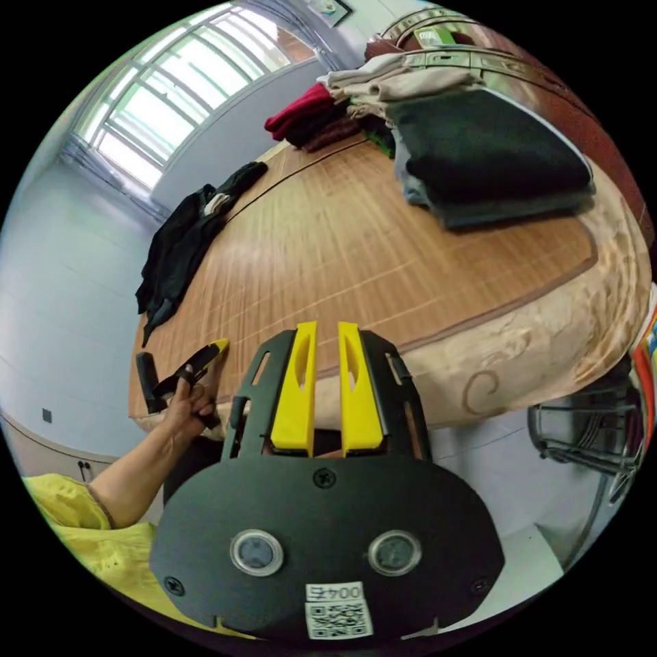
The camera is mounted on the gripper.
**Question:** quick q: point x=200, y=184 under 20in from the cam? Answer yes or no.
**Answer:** no

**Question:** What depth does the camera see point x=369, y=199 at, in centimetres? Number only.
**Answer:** 30.9

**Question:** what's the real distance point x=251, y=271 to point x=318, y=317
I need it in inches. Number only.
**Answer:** 9.6

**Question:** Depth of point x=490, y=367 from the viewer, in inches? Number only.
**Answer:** 6.2

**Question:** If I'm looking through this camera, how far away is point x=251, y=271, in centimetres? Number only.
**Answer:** 40.4

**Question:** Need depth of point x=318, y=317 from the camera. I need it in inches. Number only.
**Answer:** 10.6

